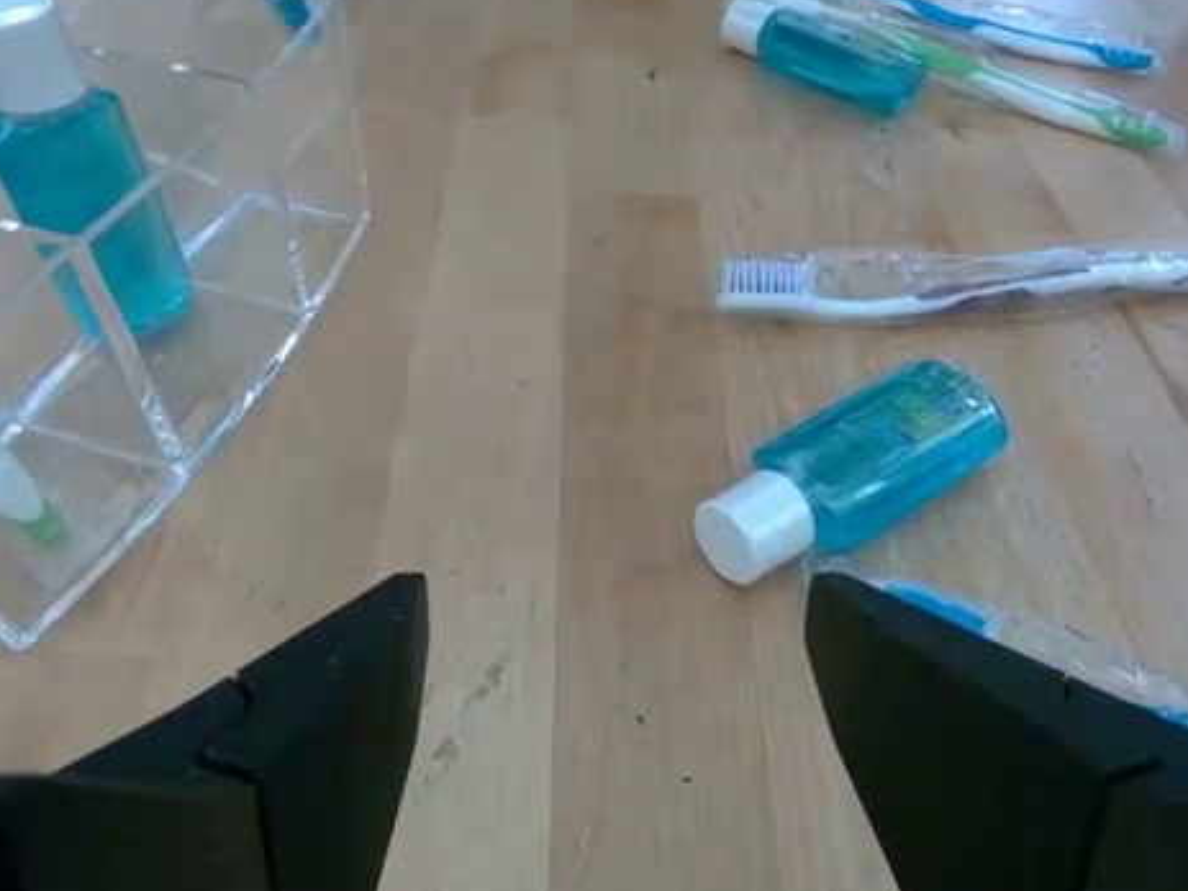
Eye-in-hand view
the small blue bottle at <894, 445> width estimate (centimeters) ... 3.4
the white cap at <755, 525> measured width (centimeters) ... 2.7
viewer distance to the small blue bottle at <894, 445> (centimeters) ... 21.3
the green-and-white toothbrush at <1081, 111> distance from the white cap at <755, 525> (centimeters) ... 28.1
